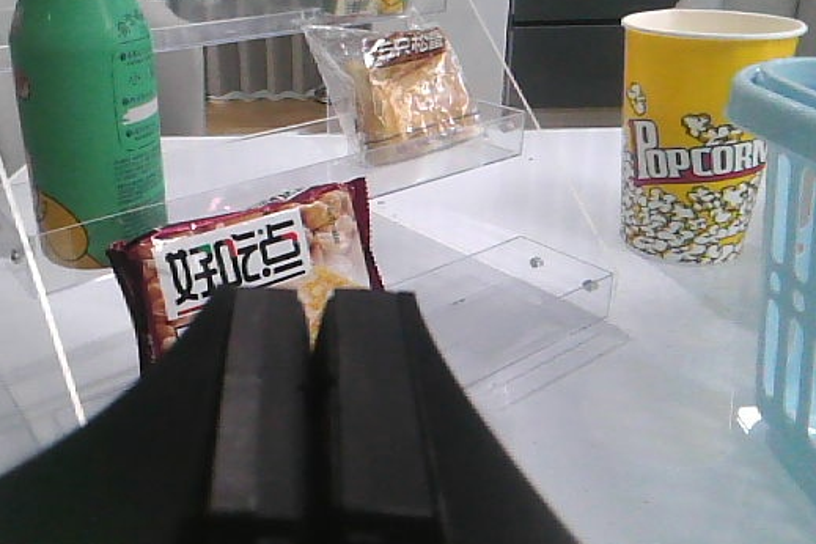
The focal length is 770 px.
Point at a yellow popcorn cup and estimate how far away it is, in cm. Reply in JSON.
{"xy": [702, 139], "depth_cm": 54.6}
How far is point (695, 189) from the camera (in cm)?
56.1
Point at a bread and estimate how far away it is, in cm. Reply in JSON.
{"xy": [401, 93], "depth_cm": 49.5}
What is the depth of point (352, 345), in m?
0.097
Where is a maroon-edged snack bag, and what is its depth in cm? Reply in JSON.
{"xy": [252, 266], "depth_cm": 37.3}
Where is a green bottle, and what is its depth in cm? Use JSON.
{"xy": [87, 77], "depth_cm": 35.4}
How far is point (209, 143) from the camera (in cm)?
91.7
